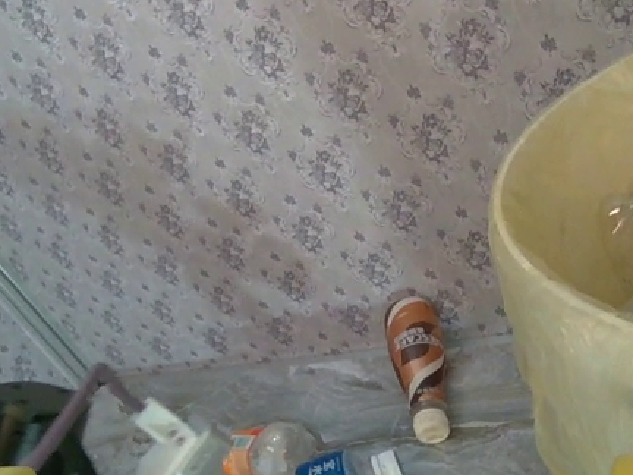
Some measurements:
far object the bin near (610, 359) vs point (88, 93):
point (88, 93)
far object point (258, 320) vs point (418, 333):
point (258, 320)
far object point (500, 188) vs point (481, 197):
point (481, 197)
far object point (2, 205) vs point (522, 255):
point (2, 205)
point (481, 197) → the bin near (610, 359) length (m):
0.401
